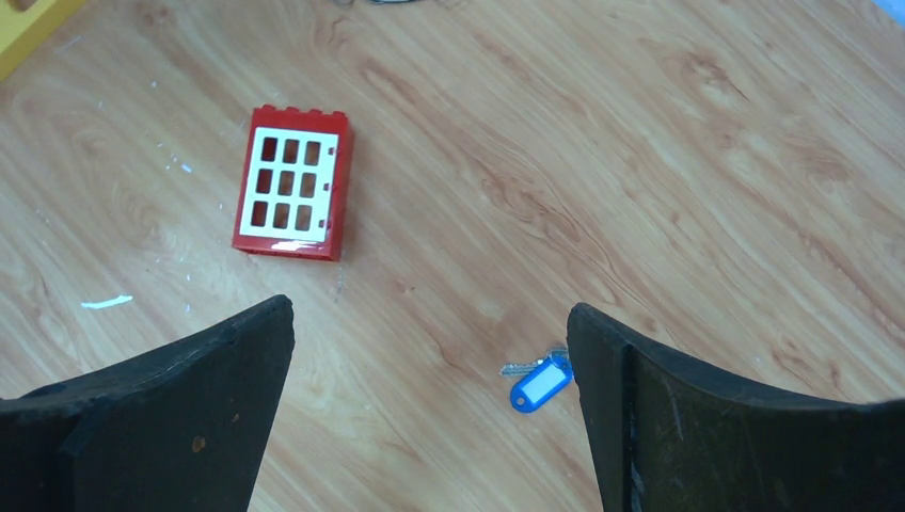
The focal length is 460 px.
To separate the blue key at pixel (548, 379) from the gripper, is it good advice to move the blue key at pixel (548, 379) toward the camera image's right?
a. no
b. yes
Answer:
b. yes
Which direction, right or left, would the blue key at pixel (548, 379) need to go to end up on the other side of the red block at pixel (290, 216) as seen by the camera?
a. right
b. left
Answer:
b. left
